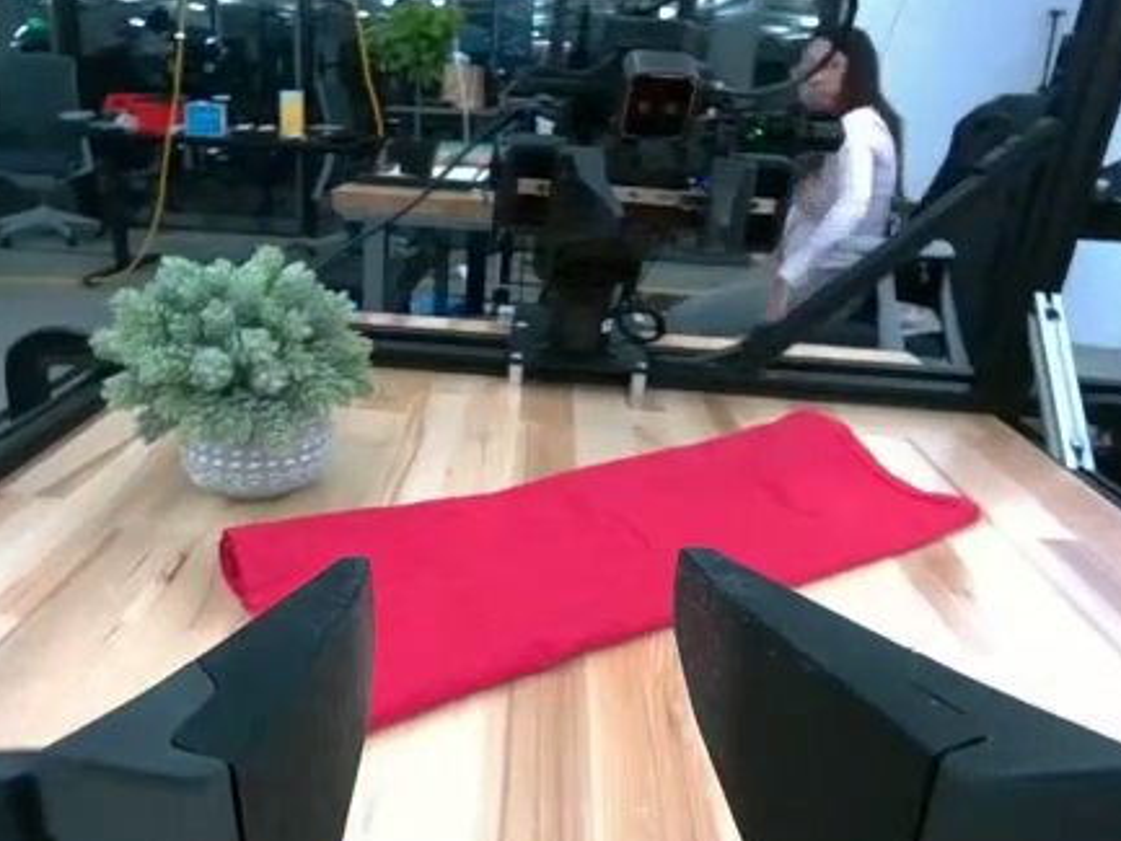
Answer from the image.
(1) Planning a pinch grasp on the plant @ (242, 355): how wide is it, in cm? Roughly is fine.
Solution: 14 centimeters
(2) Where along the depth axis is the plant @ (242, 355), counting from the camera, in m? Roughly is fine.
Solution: 0.45 meters
